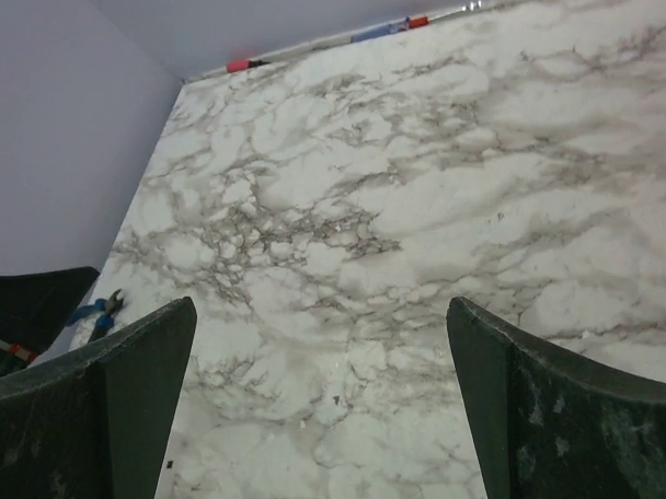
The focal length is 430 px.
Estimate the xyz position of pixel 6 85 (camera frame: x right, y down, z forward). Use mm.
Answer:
(-501, -251, 656)

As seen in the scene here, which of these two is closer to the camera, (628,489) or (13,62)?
(628,489)

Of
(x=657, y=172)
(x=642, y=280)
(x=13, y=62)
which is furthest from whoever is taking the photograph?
(x=13, y=62)

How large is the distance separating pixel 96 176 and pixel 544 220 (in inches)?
28.99

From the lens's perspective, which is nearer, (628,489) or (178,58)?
(628,489)

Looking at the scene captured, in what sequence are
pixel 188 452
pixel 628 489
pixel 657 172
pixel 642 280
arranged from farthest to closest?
pixel 188 452, pixel 657 172, pixel 642 280, pixel 628 489

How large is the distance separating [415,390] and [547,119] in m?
0.302

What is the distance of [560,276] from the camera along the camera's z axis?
1.217 ft

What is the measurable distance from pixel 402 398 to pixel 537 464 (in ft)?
1.091

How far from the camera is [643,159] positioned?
37.4cm

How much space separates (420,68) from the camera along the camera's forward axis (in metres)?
0.552

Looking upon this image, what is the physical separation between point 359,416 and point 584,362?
0.354 meters

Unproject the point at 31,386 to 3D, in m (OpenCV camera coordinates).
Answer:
(-0.056, 0.025, 0.079)

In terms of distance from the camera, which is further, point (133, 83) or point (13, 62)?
point (133, 83)

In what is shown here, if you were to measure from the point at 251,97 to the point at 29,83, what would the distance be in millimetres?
349

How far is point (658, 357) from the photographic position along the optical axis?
12.38 inches

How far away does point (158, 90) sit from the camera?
34.12 inches

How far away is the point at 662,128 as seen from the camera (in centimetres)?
37.6

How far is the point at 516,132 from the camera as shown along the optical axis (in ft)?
1.467

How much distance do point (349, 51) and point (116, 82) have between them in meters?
0.457

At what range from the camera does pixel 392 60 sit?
58.3 centimetres

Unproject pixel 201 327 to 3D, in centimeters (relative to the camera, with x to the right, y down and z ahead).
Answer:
(-17.4, 10.4, 56.7)

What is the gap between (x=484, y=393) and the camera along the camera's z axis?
11.0cm
